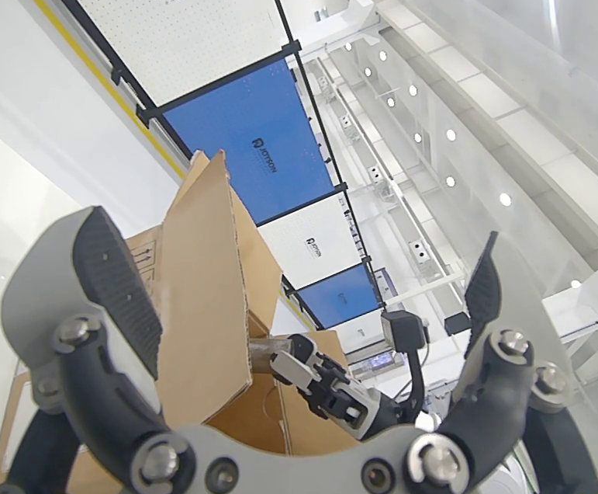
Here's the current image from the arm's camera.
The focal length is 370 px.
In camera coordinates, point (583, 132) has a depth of 5.33 meters.
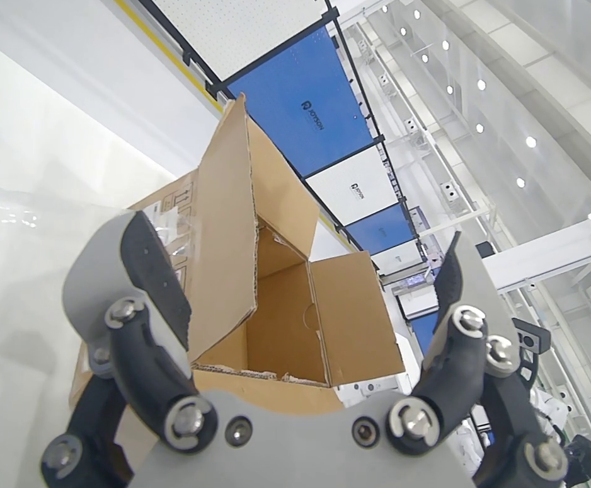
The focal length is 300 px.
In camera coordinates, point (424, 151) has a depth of 7.08 meters.
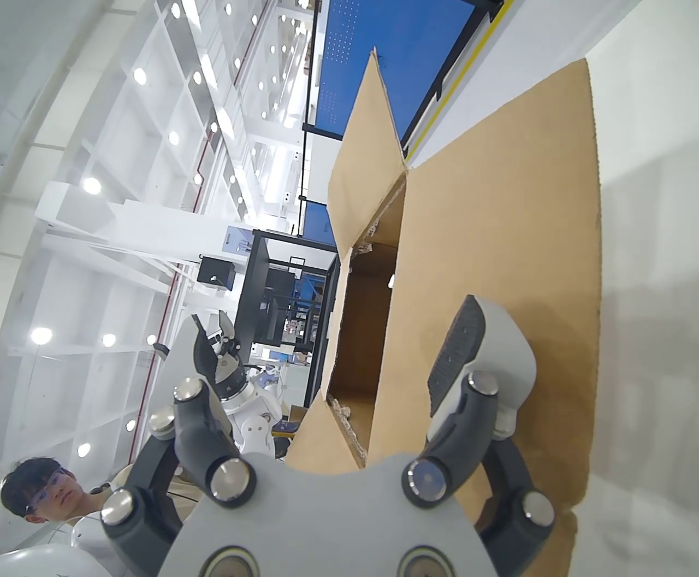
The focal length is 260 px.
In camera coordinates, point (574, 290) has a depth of 0.11 meters.
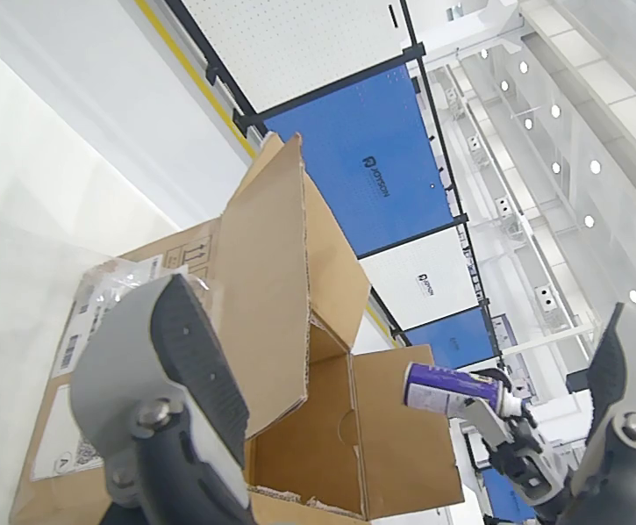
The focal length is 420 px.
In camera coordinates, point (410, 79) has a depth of 2.43 meters.
